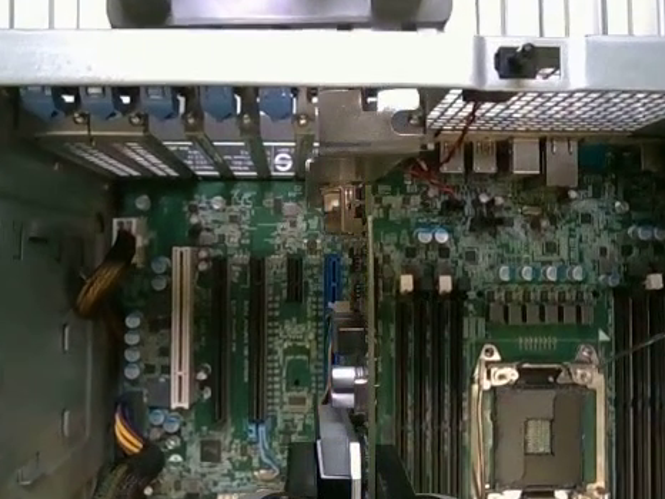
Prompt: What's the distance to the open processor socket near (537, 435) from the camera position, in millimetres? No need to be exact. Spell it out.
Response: Three hundred seventeen millimetres.

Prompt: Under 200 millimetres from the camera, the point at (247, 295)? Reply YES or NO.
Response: NO.

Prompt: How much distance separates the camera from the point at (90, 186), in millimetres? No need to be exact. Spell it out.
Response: Two hundred seventy-four millimetres.

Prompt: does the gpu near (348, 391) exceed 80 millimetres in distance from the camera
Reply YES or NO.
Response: YES.

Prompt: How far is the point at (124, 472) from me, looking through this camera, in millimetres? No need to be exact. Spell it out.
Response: Two hundred thirty-four millimetres.

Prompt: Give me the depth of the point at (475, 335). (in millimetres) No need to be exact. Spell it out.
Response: Three hundred seventeen millimetres.

